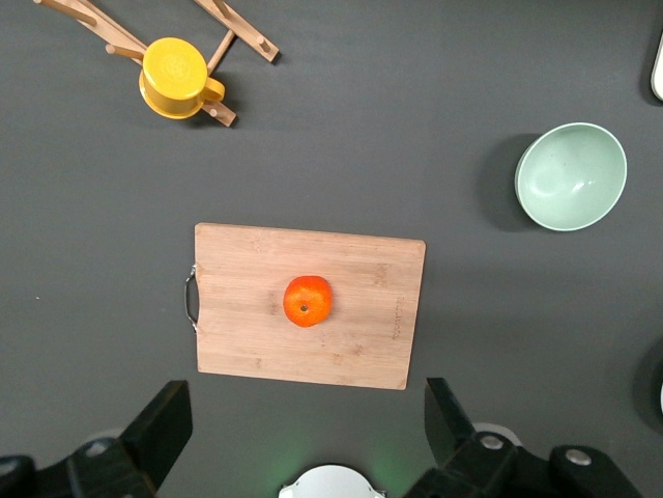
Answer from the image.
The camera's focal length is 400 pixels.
**Calculate the distance from the spot at (371, 233) to the spot at (76, 49).
A) 224 mm
B) 997 mm
C) 472 mm**
C)

**I'd like to know which is nearer the camera: the spot at (353, 412) or the spot at (358, 51).
A) the spot at (353, 412)
B) the spot at (358, 51)**
B)

**Work out how far the spot at (400, 64) is from the spot at (29, 268).
A) 625 mm
B) 322 mm**
A)

**Tell me how far into the scene the spot at (29, 268) sits, measured from the camera.
A) 1207 mm
B) 612 mm
C) 4690 mm
D) 2379 mm**
B)

**Could you estimate how far the spot at (76, 49) is from the camera?
A) 198 mm
B) 325 mm
C) 535 mm
D) 880 mm**
C)

**How far is it from the spot at (50, 210) over to the spot at (358, 51)?
A) 500 mm
B) 722 mm**
A)

**I'd like the distance from the camera to the spot at (400, 64).
A) 527 mm
B) 338 mm
C) 216 mm**
A)

